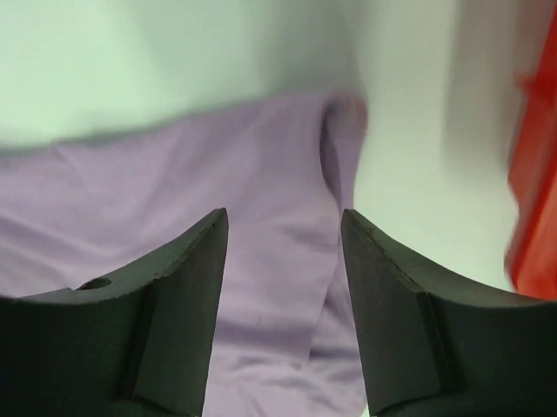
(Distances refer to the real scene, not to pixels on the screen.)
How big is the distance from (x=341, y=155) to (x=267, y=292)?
0.122 m

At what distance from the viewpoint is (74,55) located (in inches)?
8.26

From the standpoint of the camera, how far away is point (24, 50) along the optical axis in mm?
217

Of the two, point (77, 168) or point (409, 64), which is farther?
point (77, 168)

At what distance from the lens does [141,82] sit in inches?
8.18

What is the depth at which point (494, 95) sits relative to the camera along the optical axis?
16.6 centimetres

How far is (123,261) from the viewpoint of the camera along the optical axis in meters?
0.280

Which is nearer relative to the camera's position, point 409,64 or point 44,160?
point 409,64

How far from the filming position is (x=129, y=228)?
261 mm

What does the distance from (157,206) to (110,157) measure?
4.6cm

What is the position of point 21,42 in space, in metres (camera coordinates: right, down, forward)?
(-0.166, -0.108, 0.214)

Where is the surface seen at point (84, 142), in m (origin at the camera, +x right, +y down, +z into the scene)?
(-0.139, -0.048, 0.237)

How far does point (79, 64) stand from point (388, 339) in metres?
0.235

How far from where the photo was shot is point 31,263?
313 mm

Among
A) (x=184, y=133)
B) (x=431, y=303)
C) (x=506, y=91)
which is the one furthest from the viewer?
(x=184, y=133)

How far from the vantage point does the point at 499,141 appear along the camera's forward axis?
6.89 inches

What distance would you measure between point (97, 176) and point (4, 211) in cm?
11.0

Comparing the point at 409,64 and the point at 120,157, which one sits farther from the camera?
the point at 120,157

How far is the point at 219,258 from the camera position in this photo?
128 mm

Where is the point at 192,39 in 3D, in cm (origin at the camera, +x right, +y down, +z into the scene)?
(-5.0, -9.6, 18.8)

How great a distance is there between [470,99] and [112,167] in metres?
0.227

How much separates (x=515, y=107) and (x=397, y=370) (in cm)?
15.0

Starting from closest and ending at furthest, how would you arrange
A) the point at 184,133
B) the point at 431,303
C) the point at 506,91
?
1. the point at 431,303
2. the point at 506,91
3. the point at 184,133
